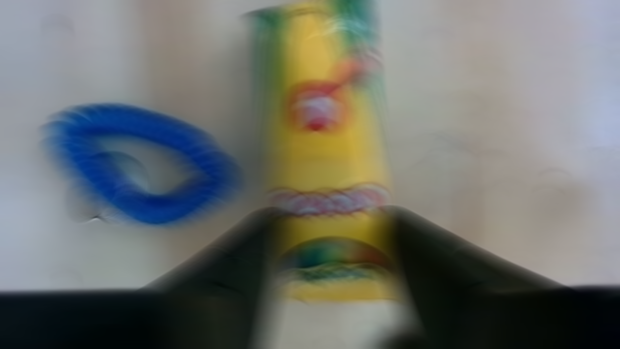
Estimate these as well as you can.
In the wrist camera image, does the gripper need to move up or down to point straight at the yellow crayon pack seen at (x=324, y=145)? up
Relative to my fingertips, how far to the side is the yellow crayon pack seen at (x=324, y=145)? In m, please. 0.005 m left
